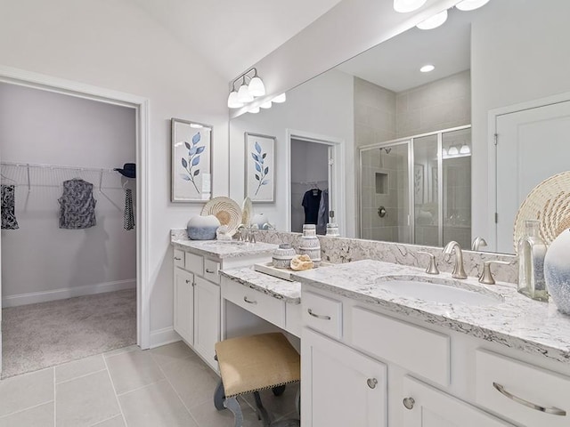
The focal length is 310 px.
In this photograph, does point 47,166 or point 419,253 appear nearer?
point 419,253

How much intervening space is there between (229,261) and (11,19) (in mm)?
2173

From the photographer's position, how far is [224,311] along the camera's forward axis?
1903 millimetres

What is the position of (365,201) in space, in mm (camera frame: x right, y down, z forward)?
(472, -70, 1806)

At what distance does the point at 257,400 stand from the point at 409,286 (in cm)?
105

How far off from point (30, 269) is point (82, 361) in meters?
2.09

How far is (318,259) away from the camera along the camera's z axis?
1.86 meters

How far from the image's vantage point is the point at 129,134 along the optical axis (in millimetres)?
4379

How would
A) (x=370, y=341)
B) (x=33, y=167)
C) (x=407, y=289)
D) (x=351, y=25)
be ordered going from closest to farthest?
1. (x=370, y=341)
2. (x=407, y=289)
3. (x=351, y=25)
4. (x=33, y=167)

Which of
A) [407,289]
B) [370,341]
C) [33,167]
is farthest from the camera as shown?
[33,167]

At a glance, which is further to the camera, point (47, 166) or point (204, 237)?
point (47, 166)

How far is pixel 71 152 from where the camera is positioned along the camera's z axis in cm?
391

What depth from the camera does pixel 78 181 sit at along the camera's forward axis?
390 cm

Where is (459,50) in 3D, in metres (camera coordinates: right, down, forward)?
(0.78, -0.73, 1.39)

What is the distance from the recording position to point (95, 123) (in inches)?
161

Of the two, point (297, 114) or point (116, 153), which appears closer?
point (297, 114)

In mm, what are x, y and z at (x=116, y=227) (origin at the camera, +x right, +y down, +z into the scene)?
(-2379, 195, 4348)

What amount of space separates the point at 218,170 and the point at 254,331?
155cm

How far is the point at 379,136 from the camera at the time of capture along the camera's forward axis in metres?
1.72

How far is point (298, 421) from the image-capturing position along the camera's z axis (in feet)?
5.21

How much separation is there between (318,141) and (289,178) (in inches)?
16.3

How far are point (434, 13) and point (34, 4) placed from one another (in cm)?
257

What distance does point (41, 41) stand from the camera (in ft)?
7.06
